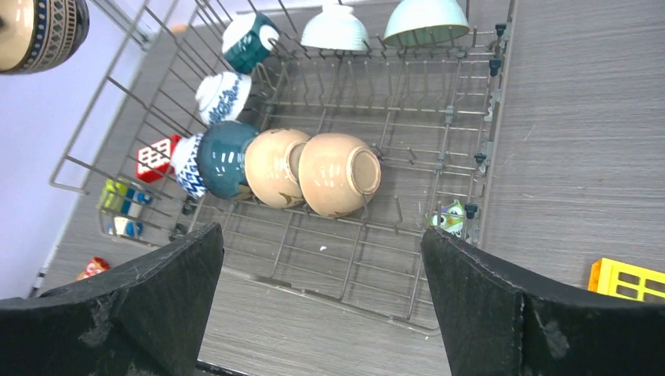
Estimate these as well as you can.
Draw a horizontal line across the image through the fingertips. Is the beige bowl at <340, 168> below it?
no
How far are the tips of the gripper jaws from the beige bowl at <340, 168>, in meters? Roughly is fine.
0.26 meters
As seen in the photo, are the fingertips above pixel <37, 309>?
yes
